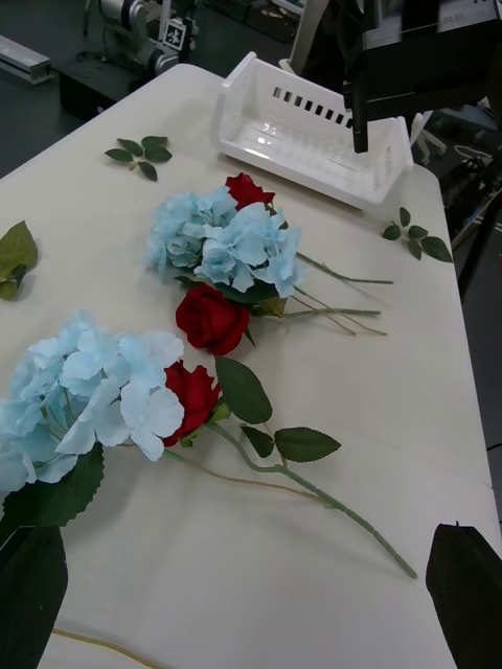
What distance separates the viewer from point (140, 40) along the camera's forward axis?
1.942 meters

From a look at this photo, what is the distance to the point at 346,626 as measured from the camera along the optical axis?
0.339 metres

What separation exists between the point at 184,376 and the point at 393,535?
26.0 cm

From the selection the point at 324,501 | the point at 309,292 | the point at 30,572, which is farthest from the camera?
the point at 309,292

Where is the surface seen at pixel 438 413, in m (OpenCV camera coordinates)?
(0.244, 0.101, 0.524)

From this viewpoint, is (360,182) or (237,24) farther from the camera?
(237,24)

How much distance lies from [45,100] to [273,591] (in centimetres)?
260.4

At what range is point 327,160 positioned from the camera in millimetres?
898

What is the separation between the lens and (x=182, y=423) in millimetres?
342

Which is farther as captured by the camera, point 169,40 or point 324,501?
point 169,40

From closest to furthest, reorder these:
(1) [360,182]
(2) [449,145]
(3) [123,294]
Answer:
1. (3) [123,294]
2. (1) [360,182]
3. (2) [449,145]

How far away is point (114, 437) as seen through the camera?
0.968 ft

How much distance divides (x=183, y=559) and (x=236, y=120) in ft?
2.660

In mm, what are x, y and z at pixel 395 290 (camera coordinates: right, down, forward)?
(240, -73, 669)

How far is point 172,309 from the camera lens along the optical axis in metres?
0.499

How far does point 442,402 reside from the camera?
0.539 meters

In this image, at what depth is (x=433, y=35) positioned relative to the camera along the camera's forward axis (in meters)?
0.283

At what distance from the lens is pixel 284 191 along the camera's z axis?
76.0cm

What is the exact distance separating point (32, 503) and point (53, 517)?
0.023m

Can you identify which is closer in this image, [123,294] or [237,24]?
[123,294]

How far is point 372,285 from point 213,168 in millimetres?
352

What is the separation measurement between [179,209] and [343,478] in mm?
362

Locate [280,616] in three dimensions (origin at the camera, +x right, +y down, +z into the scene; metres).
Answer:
(0.026, 0.229, 0.330)
